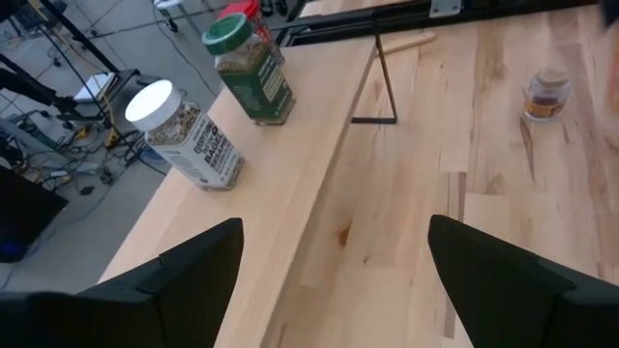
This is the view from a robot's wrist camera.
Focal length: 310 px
the small jar at (551, 86) left or right of hand: Right.
horizontal and vertical end effector correction for the green-lidded jar at (248, 67): 2.7 in left, 2.1 in up.
the green-lidded jar at (248, 67) approach-axis distance ahead of gripper: 8.0 in.
Up/down to aim the jaws at the small jar at (551, 86) (camera frame): Up.
the small jar at (551, 86) offset from fingertips along pointing direction: 10.9 in.
end effector lateral offset to the white-lidded jar at (186, 138): 4.5 in left.
the white-lidded jar at (186, 138) forward offset from fingertips along the tool axis: 6.1 in.
